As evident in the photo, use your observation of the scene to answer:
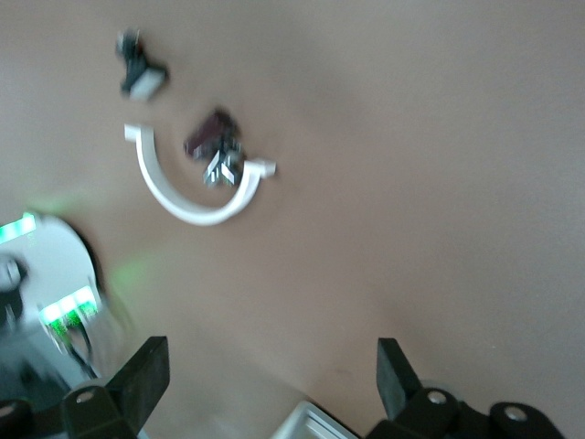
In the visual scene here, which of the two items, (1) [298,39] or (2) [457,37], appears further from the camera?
(1) [298,39]

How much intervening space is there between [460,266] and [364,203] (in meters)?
0.111

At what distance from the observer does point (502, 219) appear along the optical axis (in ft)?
1.028

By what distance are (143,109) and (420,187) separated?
0.335 meters

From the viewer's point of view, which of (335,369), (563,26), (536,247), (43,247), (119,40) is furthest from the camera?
(43,247)

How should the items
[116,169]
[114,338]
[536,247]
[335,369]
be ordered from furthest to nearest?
1. [114,338]
2. [116,169]
3. [335,369]
4. [536,247]

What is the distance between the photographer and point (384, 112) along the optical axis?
0.322 metres

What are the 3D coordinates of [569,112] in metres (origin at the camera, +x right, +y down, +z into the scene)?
(0.210, -0.085, 0.269)

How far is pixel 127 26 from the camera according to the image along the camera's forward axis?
1.307ft

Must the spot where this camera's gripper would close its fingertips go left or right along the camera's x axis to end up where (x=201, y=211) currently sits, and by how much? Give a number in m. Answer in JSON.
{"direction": "left", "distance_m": 0.105}

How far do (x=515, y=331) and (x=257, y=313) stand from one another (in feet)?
0.966

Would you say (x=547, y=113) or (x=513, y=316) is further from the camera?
(x=513, y=316)

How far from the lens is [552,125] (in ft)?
0.905

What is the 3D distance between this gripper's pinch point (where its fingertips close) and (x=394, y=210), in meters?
0.227

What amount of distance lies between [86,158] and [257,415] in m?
0.459

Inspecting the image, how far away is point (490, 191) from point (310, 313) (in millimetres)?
242

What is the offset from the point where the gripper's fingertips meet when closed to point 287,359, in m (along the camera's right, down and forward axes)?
(0.000, 0.122, 0.314)

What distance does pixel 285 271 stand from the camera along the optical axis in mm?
428

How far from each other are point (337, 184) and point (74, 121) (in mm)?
380

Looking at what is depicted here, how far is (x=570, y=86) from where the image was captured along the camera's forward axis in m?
0.264

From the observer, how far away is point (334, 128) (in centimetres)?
34.5

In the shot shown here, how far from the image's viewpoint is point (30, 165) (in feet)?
1.816

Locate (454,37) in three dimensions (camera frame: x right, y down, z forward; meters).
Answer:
(0.128, -0.149, 0.281)

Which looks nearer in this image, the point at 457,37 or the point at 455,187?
the point at 457,37

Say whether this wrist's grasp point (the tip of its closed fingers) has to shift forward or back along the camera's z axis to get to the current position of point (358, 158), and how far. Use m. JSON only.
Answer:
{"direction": "forward", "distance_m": 0.182}

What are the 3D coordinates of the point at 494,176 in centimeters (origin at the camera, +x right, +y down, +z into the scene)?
(17.2, -4.1, 30.4)

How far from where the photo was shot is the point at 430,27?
0.937 feet
